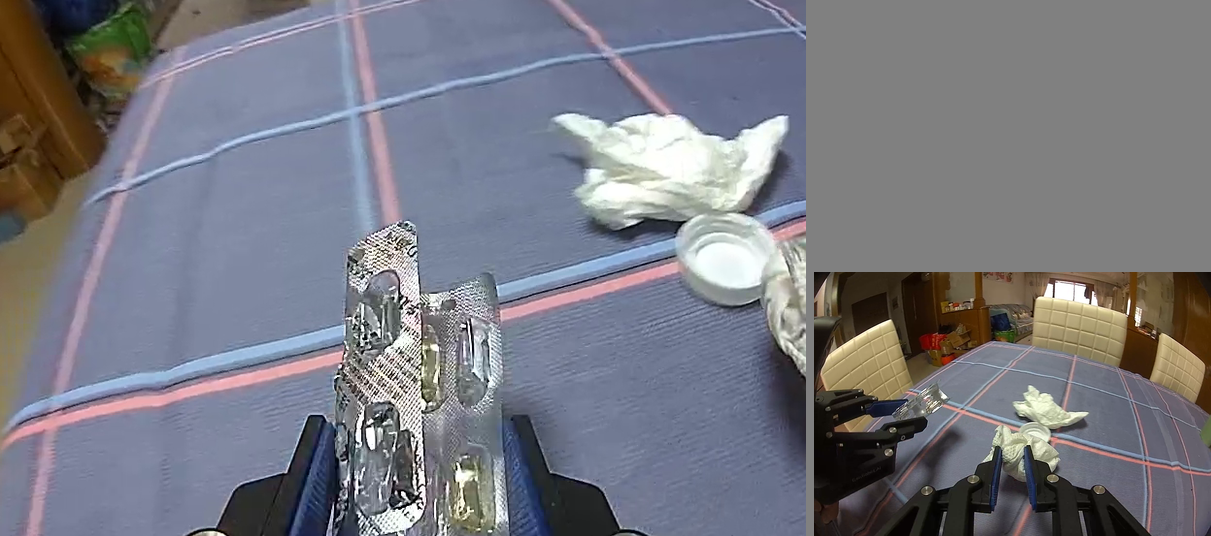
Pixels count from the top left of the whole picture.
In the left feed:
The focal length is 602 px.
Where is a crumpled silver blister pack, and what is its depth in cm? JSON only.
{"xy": [420, 428], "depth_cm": 10.9}
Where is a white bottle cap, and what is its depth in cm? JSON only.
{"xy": [721, 259], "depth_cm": 20.4}
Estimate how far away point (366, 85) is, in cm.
35.1
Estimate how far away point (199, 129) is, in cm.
35.8
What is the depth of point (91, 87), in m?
2.144
